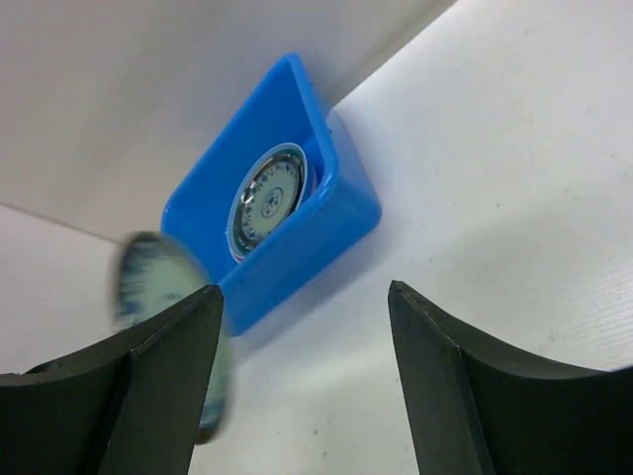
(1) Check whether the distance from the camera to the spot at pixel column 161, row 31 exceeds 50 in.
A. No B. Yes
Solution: A.
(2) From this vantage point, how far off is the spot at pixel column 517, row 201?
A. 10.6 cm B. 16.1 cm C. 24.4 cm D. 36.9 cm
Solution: D.
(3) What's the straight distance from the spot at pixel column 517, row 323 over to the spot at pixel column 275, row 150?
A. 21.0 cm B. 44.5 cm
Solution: B.
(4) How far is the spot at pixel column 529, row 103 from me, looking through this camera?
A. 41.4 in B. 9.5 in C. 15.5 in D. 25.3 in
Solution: C.
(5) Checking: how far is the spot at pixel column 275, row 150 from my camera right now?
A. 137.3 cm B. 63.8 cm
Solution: B.
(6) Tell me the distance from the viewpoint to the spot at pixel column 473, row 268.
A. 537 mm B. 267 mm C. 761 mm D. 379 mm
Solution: D.
